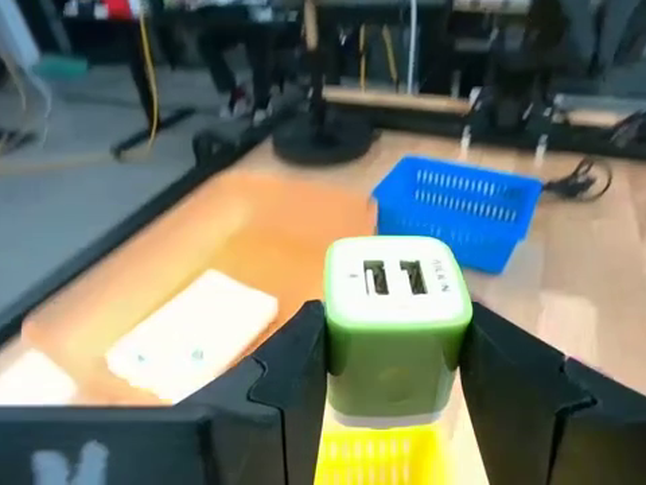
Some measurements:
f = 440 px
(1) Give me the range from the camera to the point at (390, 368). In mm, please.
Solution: 94 mm
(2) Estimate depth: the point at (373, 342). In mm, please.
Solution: 90 mm
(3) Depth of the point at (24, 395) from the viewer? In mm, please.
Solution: 348 mm
